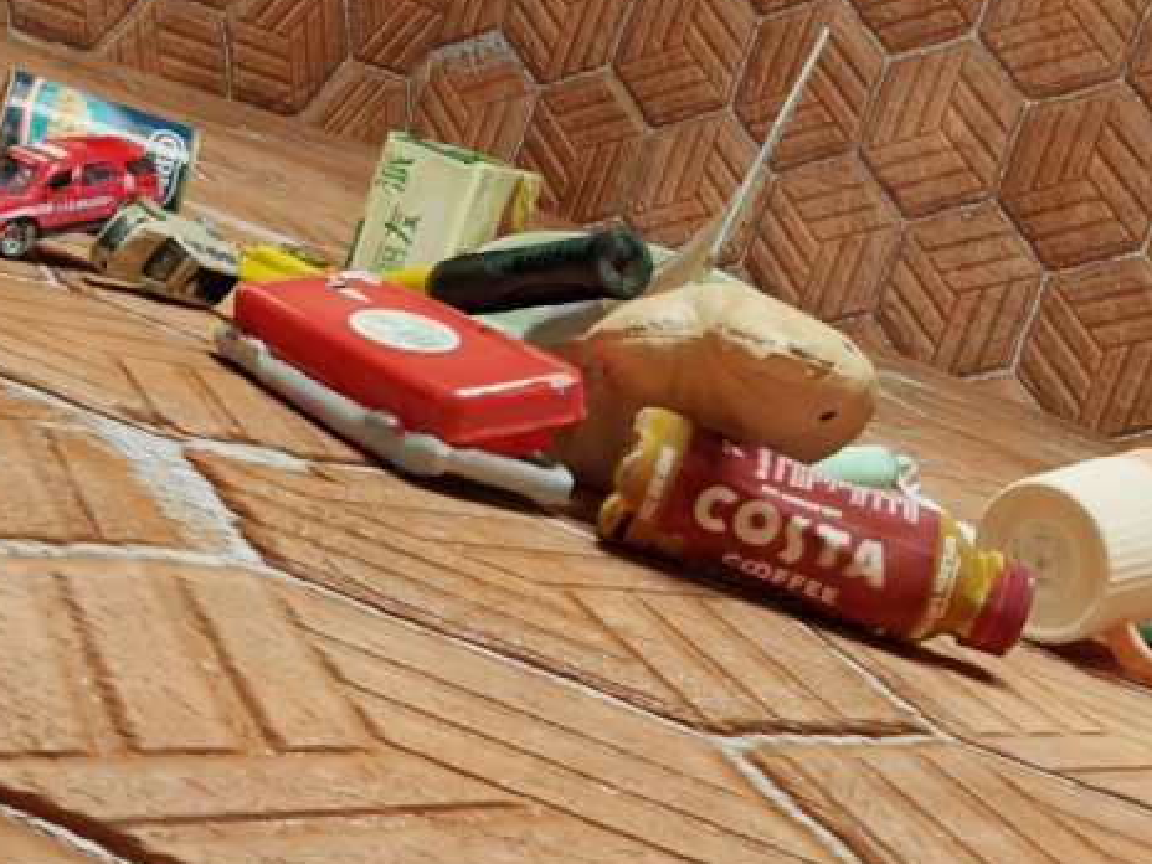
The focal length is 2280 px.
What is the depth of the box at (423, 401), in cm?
97.8
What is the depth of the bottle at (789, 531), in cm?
92.4
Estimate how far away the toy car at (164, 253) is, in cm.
113.1
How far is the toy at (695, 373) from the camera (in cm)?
97.5
